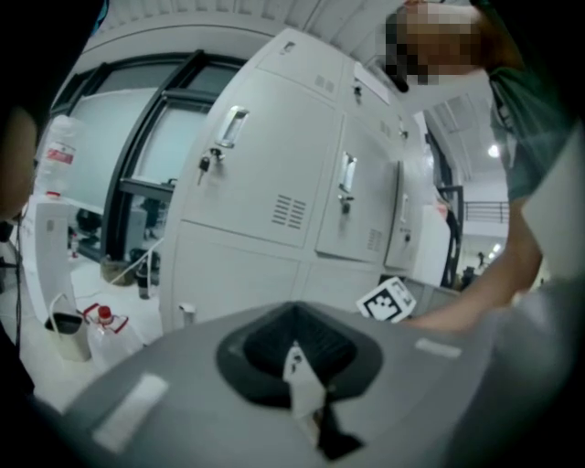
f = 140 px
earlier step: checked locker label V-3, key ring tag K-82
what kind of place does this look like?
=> an office or lab room
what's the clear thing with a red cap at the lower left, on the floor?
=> a plastic water jug
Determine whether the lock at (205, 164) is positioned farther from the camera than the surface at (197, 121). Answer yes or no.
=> no
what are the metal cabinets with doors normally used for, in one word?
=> storage
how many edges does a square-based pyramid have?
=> eight
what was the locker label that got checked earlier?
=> V-3
